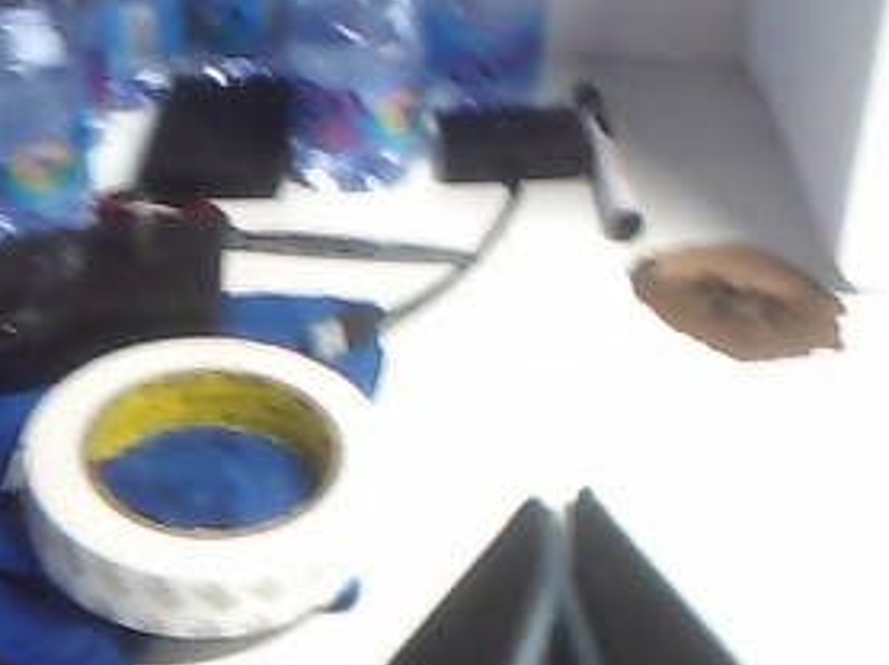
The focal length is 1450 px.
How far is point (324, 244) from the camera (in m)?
0.679
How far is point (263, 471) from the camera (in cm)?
51.4
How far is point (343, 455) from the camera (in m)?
0.498
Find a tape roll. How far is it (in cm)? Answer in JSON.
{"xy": [177, 580], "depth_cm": 44.1}
